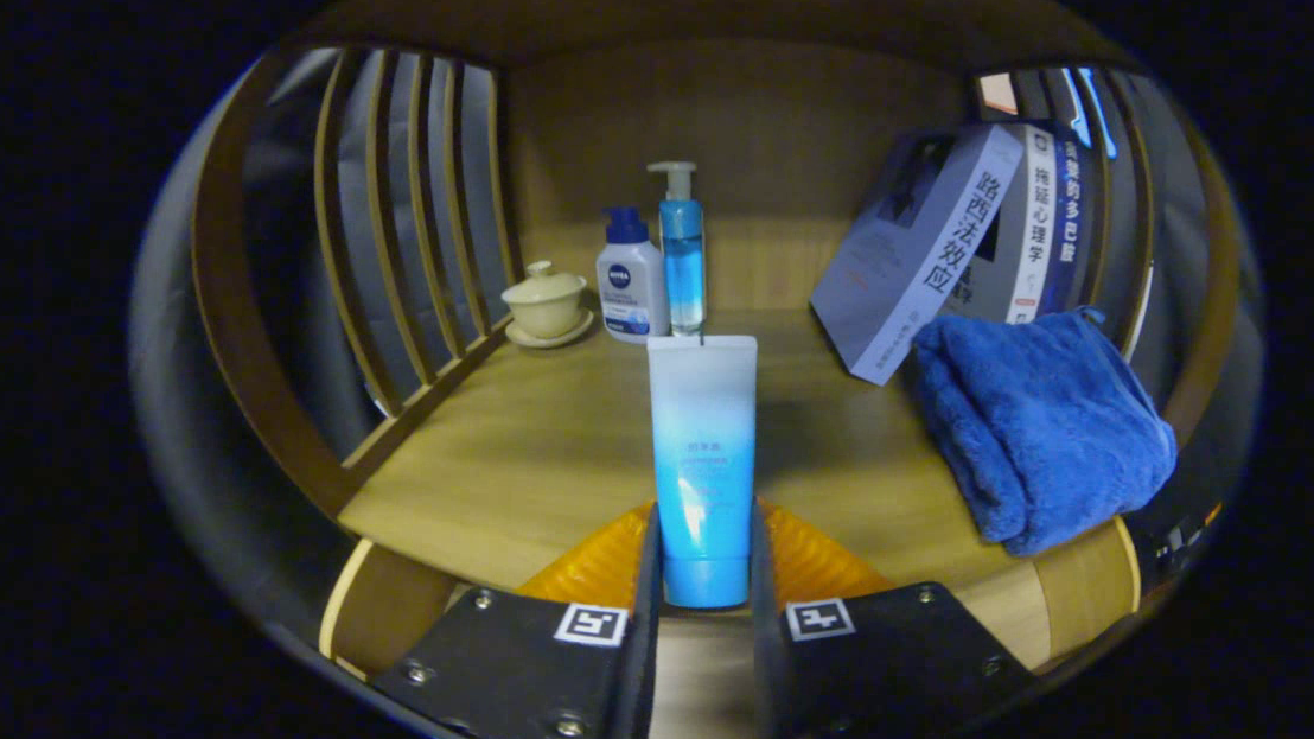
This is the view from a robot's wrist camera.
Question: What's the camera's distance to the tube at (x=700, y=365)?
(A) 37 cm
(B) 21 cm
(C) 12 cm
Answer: C

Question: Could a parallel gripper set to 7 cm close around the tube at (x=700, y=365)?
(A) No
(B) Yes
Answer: B

